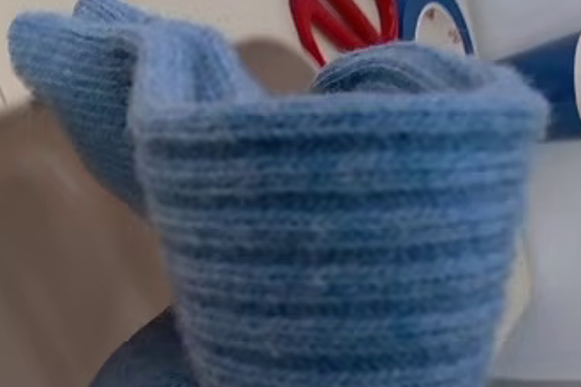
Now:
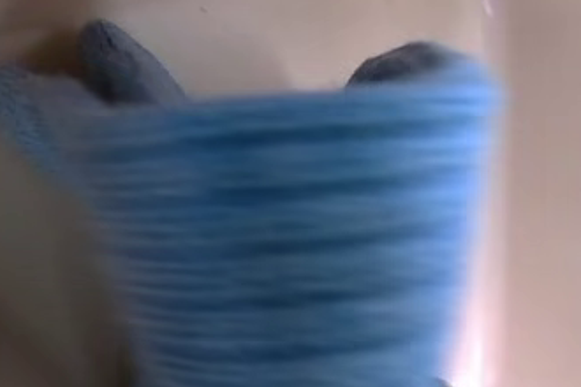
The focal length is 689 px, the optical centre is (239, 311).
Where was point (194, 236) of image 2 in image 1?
moved
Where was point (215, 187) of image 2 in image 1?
moved
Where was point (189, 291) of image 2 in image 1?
moved
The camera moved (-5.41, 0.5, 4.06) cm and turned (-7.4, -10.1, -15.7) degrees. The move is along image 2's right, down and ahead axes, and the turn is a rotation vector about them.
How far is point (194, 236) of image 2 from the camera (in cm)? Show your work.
In image 1: it moved, so can't triangulate
Depth by eye ≈ 5.4 cm
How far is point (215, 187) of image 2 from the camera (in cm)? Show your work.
In image 1: it moved, so can't triangulate
Depth by eye ≈ 5.3 cm
